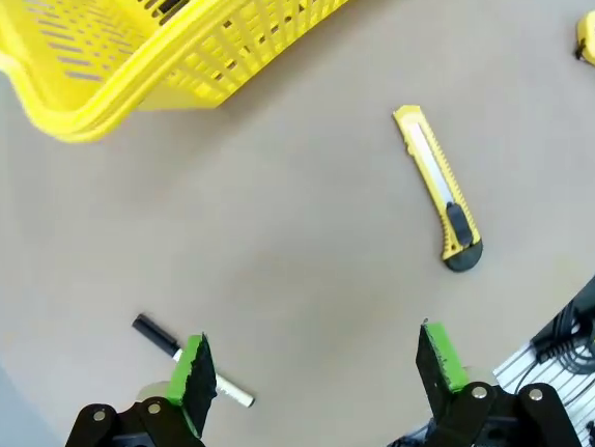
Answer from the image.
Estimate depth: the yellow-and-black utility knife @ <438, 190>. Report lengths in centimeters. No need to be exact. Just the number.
29
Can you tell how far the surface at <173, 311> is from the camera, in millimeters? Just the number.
330
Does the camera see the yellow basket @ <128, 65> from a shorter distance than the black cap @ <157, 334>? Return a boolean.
True
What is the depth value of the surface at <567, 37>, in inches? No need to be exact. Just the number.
10
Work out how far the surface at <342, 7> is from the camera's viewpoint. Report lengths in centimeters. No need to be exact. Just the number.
28
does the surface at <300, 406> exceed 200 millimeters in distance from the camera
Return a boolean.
True
